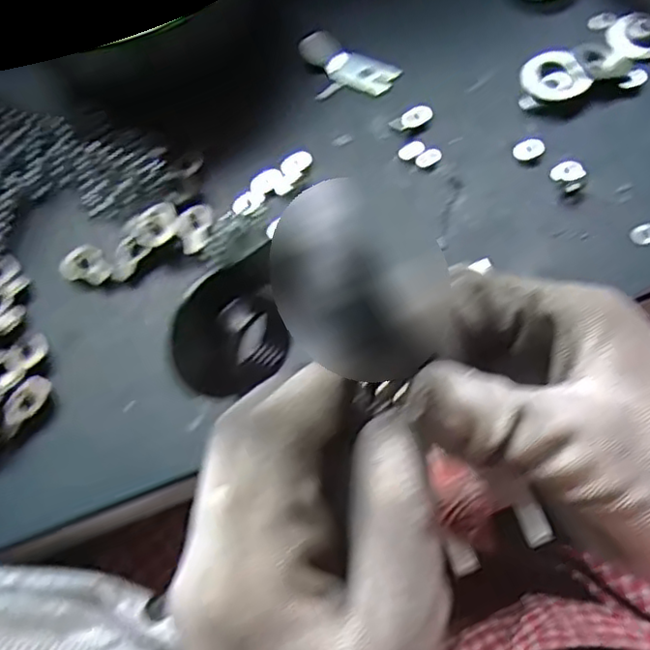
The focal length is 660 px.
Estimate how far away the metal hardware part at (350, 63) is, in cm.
42.4
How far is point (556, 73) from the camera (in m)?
0.407
